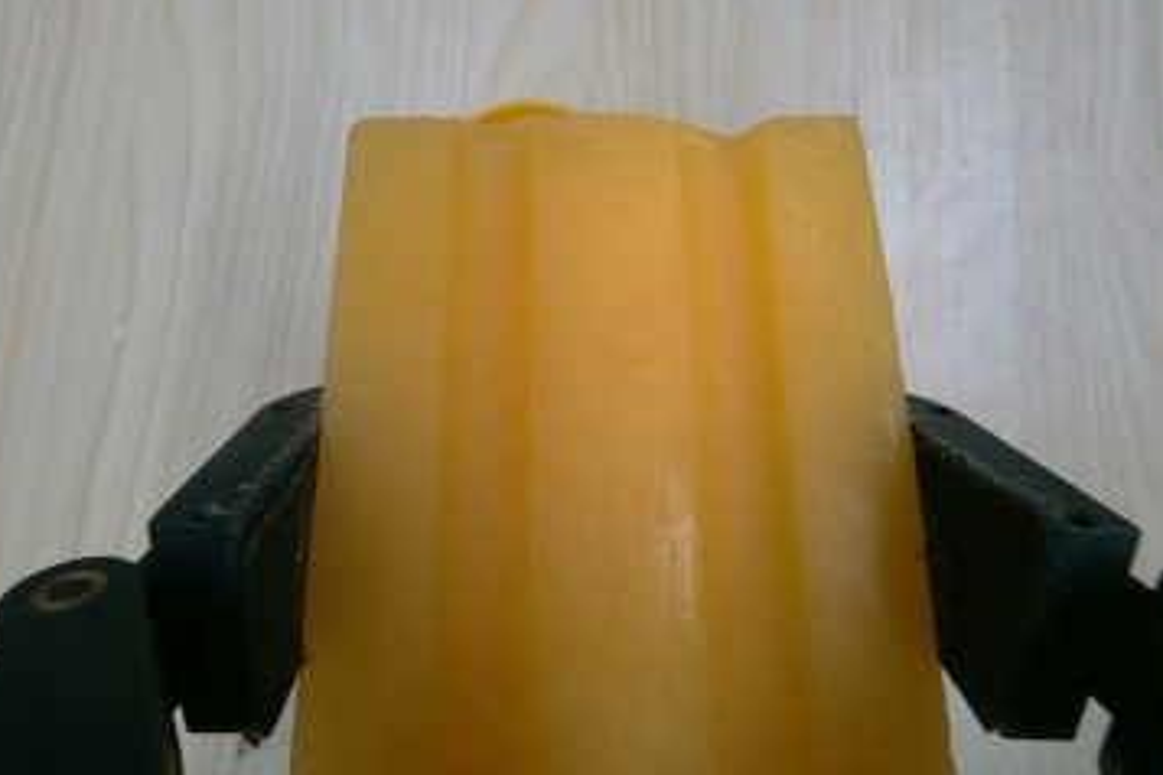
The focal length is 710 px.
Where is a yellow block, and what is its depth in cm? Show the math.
Pixel: (617, 587)
Endpoints: (324, 444), (907, 444)
Apparent size = 907 - 324 = 583 px
Real size ≈ 6.6 cm
Depth = focal length × real size / apparent size = 710 × 6.6 / 583 = 8.0 cm
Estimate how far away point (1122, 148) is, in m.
0.195
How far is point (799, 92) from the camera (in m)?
0.207
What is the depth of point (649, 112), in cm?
21.1
